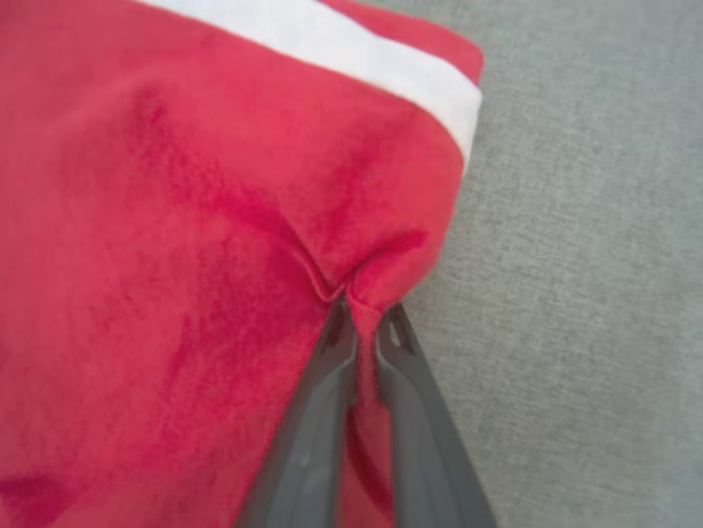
[request] From the viewpoint of this shot, is the spot at pixel <701, 143> under 10 in away?
A: No
B: Yes
[reply] B: Yes
[request] I need to know: is the spot at pixel <502, 196> over 11 in from the camera?
A: No
B: Yes
[reply] A: No
[request] Not the pixel distance, the real one: how far is the spot at pixel <592, 152> from the spot at pixel <508, 388>?
A: 3.4 in
B: 5.0 in
[reply] A: 3.4 in
[request] Is the spot at pixel <466, 413> more than 1.9 in from where the picture was taken?
A: No
B: Yes
[reply] B: Yes
[request] Tell me the distance from the viewpoint to the spot at pixel <508, 388>.
A: 4.3 in
B: 6.2 in
[reply] A: 4.3 in
[request] What's the camera depth reading for the spot at pixel <676, 418>?
A: 2.1 in
B: 4.1 in
[reply] B: 4.1 in
[request] Estimate the camera's range to the spot at pixel <592, 152>.
A: 2.8 in
B: 4.7 in
[reply] B: 4.7 in
